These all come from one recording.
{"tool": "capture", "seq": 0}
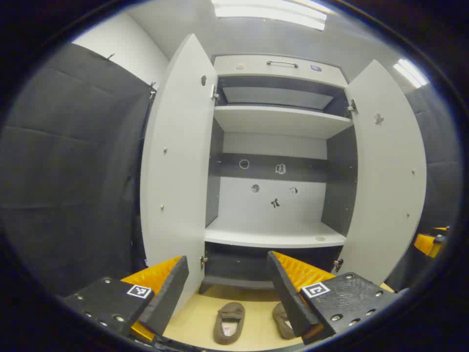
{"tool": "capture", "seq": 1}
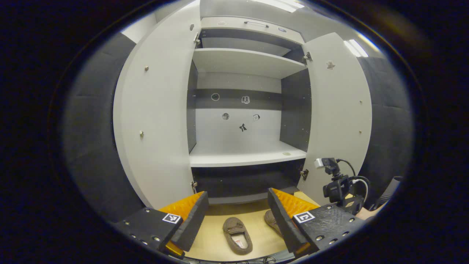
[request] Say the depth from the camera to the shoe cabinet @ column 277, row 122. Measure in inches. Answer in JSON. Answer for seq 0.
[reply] {"result_in": 21}
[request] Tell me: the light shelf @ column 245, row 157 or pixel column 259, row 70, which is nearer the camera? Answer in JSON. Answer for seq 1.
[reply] {"result": "light shelf @ column 245, row 157"}
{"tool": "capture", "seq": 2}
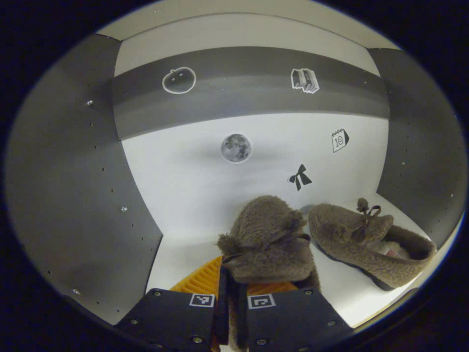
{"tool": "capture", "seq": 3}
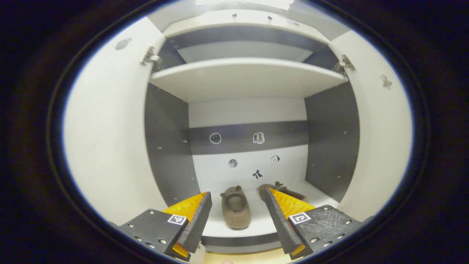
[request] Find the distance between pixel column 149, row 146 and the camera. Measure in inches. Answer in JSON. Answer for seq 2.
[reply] {"result_in": 7}
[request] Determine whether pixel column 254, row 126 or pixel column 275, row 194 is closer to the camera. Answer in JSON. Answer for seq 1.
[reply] {"result": "pixel column 275, row 194"}
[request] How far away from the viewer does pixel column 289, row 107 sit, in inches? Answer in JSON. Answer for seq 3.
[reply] {"result_in": 17}
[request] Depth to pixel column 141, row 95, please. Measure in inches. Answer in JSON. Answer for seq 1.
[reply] {"result_in": 4}
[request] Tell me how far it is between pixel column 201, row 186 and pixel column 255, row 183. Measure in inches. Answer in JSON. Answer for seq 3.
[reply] {"result_in": 9}
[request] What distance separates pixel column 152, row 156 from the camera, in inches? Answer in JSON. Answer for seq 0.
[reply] {"result_in": 7}
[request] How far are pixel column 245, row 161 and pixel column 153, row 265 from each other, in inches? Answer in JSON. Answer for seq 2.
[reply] {"result_in": 10}
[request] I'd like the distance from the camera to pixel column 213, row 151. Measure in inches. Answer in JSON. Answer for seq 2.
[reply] {"result_in": 8}
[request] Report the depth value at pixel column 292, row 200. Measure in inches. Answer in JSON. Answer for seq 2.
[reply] {"result_in": 10}
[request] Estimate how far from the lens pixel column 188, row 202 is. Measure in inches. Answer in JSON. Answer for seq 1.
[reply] {"result_in": 4}
